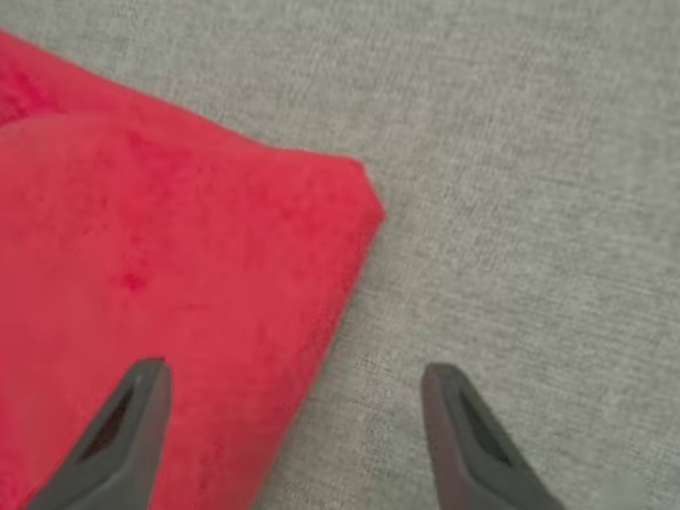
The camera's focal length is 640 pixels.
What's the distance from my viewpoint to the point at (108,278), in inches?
roughly 6.3 in
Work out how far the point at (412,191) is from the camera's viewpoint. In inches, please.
roughly 6.9 in
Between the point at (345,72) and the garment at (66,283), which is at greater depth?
the point at (345,72)
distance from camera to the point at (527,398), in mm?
roughly 158 mm
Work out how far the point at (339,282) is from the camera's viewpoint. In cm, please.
roughly 15.5 cm
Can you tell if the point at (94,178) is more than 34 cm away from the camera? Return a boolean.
false
